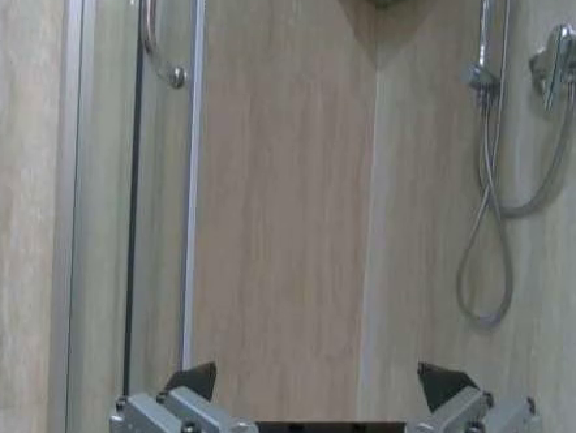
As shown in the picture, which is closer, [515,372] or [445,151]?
[515,372]

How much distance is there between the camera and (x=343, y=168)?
129.0cm

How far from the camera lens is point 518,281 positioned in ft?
3.139

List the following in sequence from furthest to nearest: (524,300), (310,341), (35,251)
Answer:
1. (310,341)
2. (524,300)
3. (35,251)

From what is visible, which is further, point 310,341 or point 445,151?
point 310,341

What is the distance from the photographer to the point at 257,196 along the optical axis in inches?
44.16

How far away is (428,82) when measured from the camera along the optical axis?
1.196 metres

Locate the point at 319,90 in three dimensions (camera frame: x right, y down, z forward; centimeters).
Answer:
(9.3, -27.3, 122.8)

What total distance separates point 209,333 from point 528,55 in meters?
0.907

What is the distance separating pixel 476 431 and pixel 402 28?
1.282 metres

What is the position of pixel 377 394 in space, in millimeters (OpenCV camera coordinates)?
(275, 410, 1280)

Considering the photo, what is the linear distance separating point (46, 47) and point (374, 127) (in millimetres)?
914

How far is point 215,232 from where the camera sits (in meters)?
1.053

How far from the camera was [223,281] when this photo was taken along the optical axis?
107.1 cm

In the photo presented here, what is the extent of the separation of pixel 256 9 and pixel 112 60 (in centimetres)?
39.0

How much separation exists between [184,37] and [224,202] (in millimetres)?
579

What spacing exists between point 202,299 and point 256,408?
0.293 metres

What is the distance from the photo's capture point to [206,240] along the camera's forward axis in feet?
3.398

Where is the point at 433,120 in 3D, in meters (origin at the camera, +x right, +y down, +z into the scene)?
(0.406, -0.201, 1.175)

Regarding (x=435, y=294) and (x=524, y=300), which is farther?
(x=435, y=294)

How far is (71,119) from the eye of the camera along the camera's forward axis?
82.9 cm

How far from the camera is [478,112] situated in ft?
3.471

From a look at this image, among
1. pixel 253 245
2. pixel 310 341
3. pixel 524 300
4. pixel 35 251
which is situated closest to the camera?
pixel 35 251
